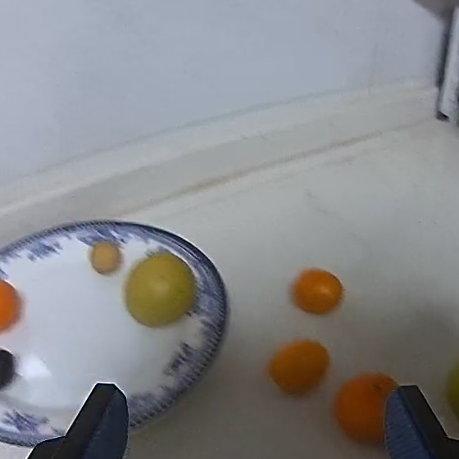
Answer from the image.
If the robot picked up the orange located at x=359, y=402, it would carry it to the large yellow fruit located at x=159, y=287 by moving it to the left in the frame.
The vertical direction in the picture that takes the orange located at x=359, y=402 to the large yellow fruit located at x=159, y=287 is up.
